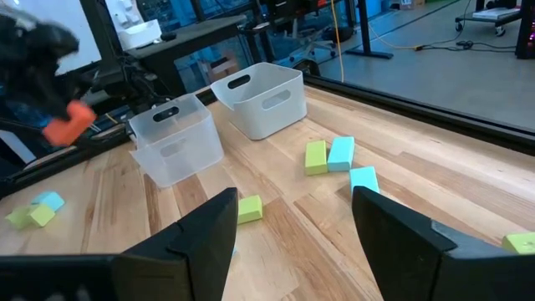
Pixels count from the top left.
1. How far would I have to move to get from the white bin at (262, 111) to the yellow-green block at (316, 147) in a straight line (centimeters)? A rough figure will do. Leave out the unit.
12
2. I'm curious how wide the yellow-green block at (316, 147) is. Measure in centimeters. A rough figure will do. Leave out the unit.
3
3. Depth of the green block at (42, 213) from the viewer (centimeters)? A rough figure will do. Leave out the unit.
46
